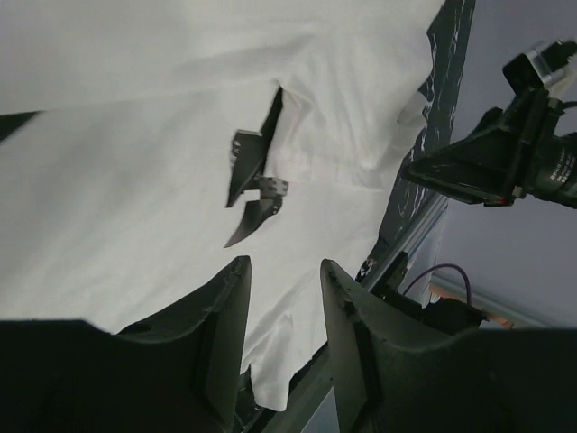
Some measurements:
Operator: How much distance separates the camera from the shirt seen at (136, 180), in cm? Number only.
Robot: 17.1
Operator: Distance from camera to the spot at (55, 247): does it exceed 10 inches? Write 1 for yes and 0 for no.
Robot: 0
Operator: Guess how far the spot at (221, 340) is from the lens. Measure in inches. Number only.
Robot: 3.4
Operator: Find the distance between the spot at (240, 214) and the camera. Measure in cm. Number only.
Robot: 23.9
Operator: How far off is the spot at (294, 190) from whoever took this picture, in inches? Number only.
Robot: 11.0
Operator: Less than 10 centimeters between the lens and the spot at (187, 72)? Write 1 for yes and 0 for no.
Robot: 0
